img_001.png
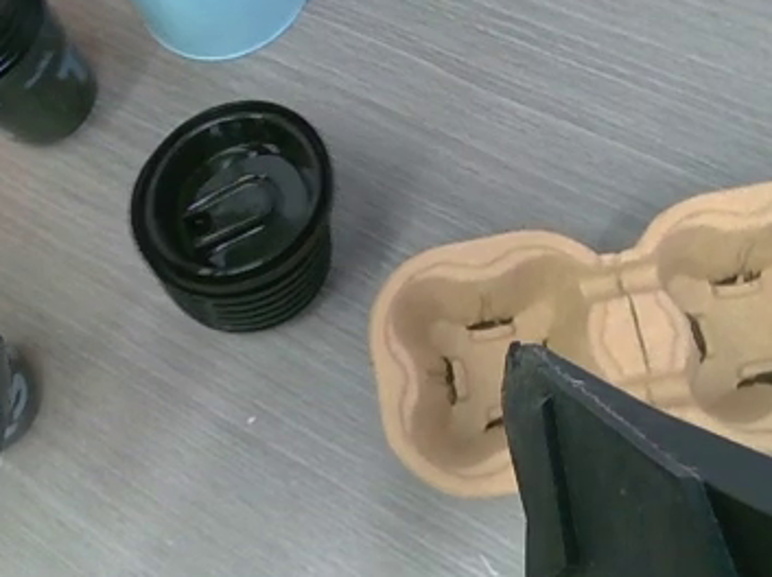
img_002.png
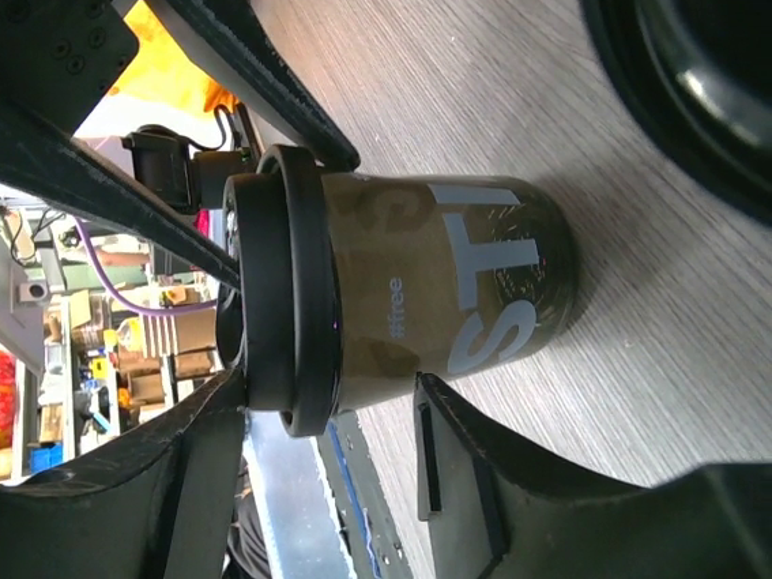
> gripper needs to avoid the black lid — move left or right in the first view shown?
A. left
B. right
B. right
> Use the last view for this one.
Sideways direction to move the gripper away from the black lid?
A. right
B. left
B. left
